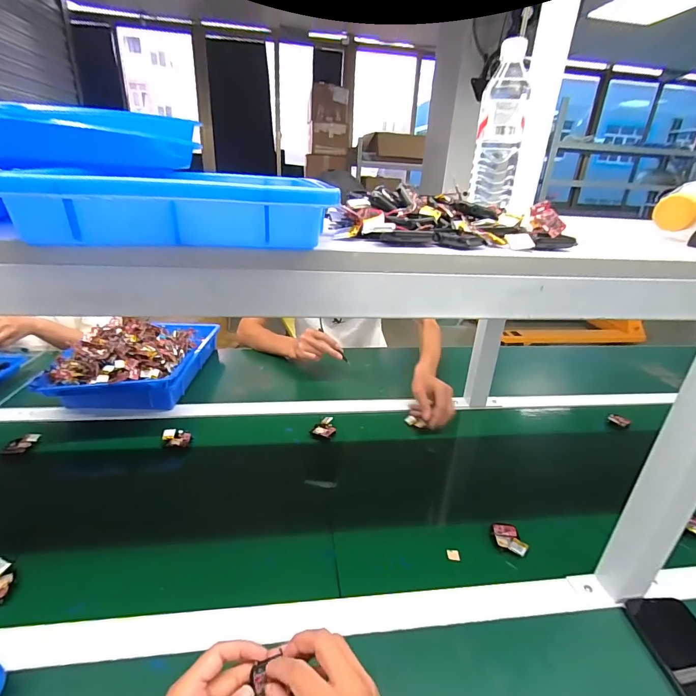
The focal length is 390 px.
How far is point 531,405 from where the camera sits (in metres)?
0.842

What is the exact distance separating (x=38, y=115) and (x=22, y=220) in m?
0.105

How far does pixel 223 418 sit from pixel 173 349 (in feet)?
0.582

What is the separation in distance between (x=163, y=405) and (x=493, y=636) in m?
0.666

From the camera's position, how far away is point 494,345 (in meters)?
0.791

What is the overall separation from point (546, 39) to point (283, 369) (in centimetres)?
82.7

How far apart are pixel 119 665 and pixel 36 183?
0.454m

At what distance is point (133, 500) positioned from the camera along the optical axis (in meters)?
0.859

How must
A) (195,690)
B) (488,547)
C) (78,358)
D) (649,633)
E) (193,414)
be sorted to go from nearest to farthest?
(195,690) → (649,633) → (488,547) → (78,358) → (193,414)

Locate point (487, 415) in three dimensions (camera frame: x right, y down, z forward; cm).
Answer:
(33.2, 16.0, 92.4)

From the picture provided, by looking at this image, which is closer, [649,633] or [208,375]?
[649,633]

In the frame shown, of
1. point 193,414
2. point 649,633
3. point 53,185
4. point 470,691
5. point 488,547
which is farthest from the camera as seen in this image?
point 193,414

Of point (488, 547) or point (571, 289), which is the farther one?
point (488, 547)

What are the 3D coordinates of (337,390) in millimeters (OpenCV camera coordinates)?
(-28, 112, 1028)

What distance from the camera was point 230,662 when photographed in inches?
13.56

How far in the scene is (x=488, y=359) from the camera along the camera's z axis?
806 millimetres

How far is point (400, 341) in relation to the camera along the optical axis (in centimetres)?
228.6

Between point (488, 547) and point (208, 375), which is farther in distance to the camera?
point (208, 375)

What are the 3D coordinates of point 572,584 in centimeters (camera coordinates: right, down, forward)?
(28.6, 30.2, 49.5)

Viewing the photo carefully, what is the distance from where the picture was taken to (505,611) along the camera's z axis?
45.6 cm

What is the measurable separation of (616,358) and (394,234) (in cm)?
123.6

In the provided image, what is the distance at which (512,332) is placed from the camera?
2523mm

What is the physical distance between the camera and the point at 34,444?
26.59 inches
